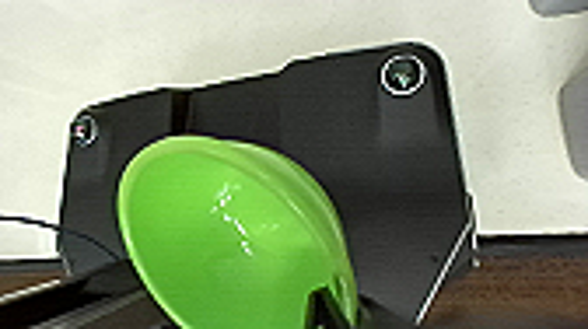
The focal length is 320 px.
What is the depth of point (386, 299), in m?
0.374
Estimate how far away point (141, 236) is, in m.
0.156
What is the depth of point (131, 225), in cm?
15.1
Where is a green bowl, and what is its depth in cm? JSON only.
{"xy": [229, 239], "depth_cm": 17.4}
